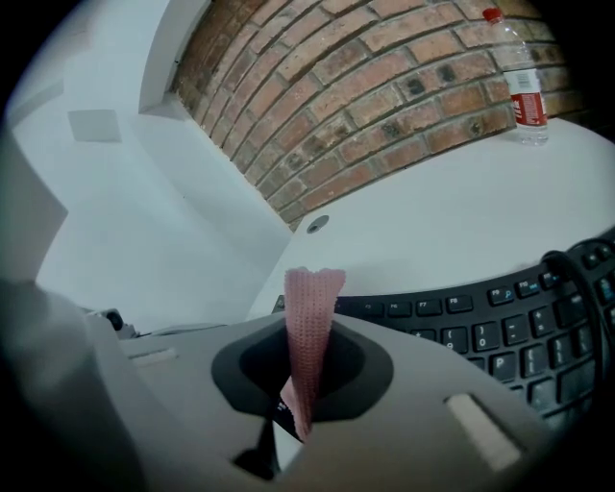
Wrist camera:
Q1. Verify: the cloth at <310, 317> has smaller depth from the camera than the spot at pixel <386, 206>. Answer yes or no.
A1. Yes

